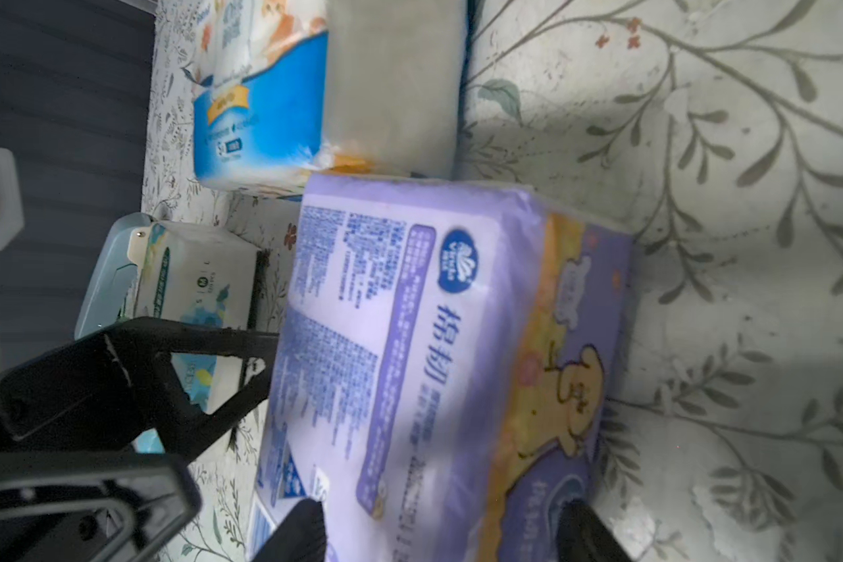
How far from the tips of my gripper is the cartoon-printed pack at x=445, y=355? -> 3.5 centimetres from the fingertips.
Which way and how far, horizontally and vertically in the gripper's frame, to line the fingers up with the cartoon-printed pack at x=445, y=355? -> Go 0.1 centimetres left and 3.2 centimetres up.
